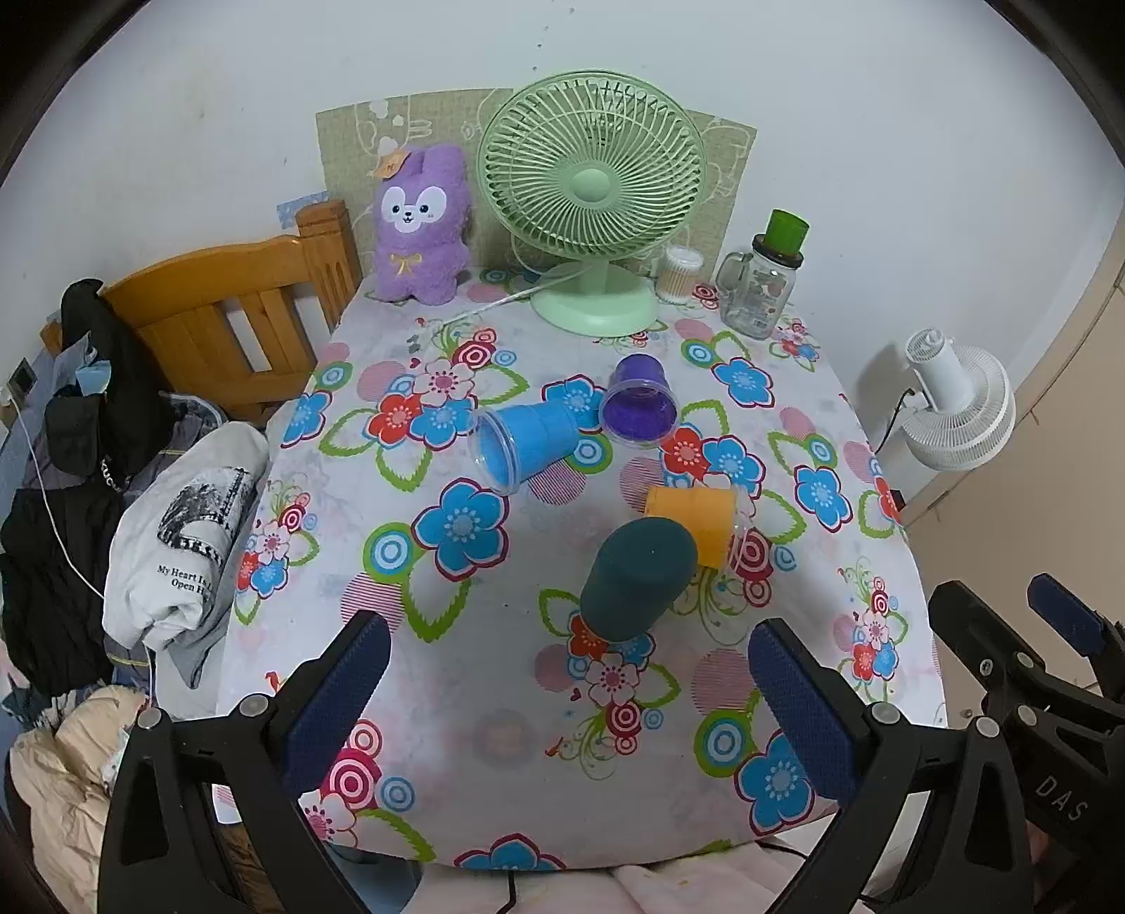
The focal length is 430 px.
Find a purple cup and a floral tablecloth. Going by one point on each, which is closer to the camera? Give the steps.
Purple cup: pixel (638, 401), depth ≈ 43.8 cm
Floral tablecloth: pixel (493, 676), depth ≈ 30.5 cm
Compare the depths: 30.5 < 43.8
Closer: floral tablecloth
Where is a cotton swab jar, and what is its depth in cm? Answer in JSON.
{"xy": [680, 275], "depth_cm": 54.5}
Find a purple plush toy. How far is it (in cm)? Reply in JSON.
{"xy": [420, 226], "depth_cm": 45.2}
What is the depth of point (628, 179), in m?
0.312
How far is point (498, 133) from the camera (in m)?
0.291
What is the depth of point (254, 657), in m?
0.281
